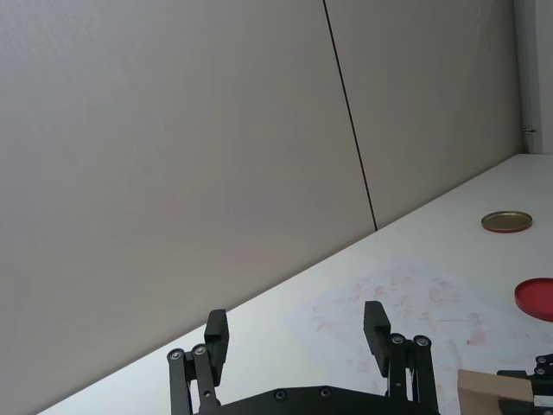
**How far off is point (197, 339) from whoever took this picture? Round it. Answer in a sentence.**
The z-distance from the camera to point (197, 339) is 0.45 metres.

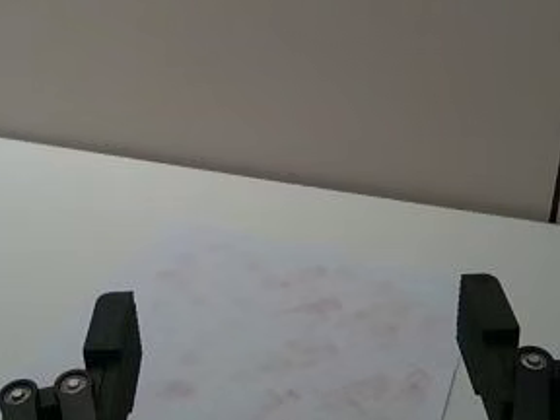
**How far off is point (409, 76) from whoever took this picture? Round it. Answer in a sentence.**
The z-distance from the camera to point (409, 76) is 0.52 metres.

